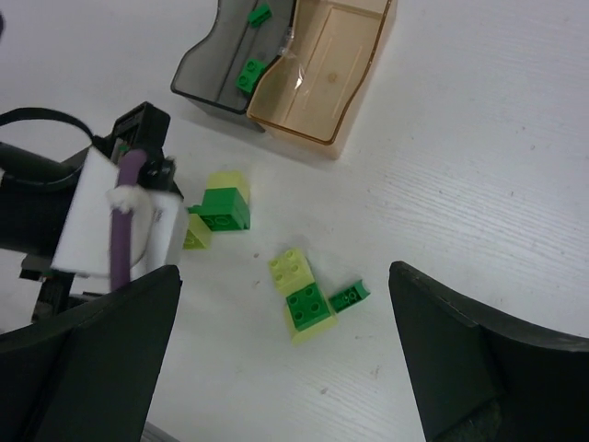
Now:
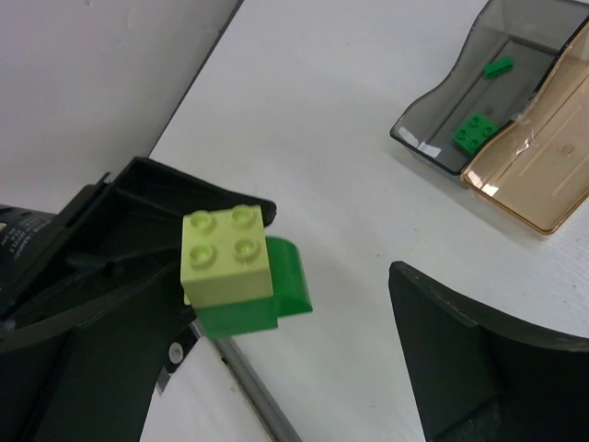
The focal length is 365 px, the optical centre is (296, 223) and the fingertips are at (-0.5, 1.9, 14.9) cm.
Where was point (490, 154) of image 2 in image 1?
[271, 91]
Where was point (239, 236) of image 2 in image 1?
out of view
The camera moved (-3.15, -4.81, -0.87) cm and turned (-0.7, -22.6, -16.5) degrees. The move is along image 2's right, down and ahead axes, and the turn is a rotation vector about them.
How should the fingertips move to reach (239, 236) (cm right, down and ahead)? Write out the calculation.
Same point in image 1: out of view, so can't triangulate
Depth by eye ≈ 13.7 cm
Right of the camera = (x - centre x) * depth / focal length = (239 - 296) * 13.7 / 365 = -2.1 cm
Down from the camera = (y - centre y) * depth / focal length = (236 - 223) * 13.7 / 365 = 0.5 cm
Offset = (right, down, depth) - fingertips = (-2.1, 0.5, 13.7) - (-0.5, 1.9, 14.9) = (-1.6, -1.4, -1.2) cm
Between the fingers? no
